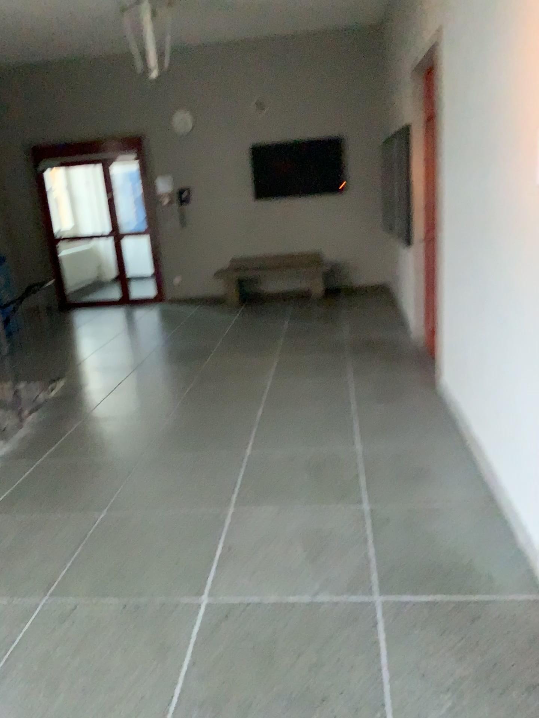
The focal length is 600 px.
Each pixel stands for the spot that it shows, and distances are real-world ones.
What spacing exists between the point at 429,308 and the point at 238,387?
167 centimetres

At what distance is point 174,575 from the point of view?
2531 mm

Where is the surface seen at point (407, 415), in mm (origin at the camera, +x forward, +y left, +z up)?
(3918, -914, -422)

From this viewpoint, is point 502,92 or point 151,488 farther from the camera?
point 151,488

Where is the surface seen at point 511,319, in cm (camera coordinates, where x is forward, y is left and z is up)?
(275, -112, 15)

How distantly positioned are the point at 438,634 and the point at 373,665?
0.27 metres

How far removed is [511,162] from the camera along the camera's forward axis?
2598 millimetres

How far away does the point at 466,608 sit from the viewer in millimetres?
2176

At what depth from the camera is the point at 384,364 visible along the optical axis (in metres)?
4.97

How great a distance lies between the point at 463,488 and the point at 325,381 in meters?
1.83

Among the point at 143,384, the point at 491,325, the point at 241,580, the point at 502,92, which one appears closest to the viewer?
the point at 241,580

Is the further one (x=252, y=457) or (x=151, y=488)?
(x=252, y=457)

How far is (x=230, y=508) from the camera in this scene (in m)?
3.00

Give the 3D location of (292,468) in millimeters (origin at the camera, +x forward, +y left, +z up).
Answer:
(3334, -133, -658)

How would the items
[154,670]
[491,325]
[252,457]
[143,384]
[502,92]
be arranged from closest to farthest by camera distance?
[154,670]
[502,92]
[491,325]
[252,457]
[143,384]

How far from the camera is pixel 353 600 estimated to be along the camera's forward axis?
2.28 meters

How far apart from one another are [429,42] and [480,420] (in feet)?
9.66

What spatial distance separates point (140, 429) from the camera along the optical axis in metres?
4.08

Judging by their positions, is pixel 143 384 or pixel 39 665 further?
pixel 143 384

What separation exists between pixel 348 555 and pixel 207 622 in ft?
2.18

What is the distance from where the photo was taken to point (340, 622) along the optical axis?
2.17 m

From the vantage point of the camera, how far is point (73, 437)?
159 inches

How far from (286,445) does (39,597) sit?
162 cm
